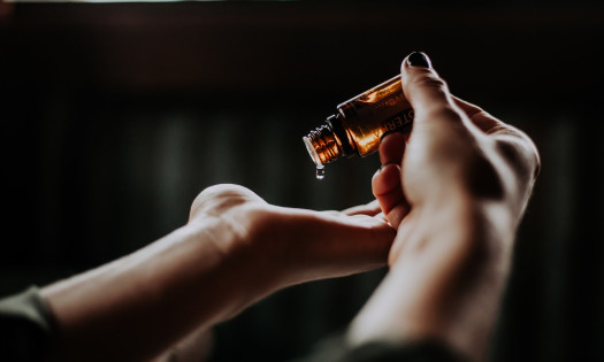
To pick up the amber glass bottle at <361, 123>, how wide is it across? A rough figure will do. 1 inch.
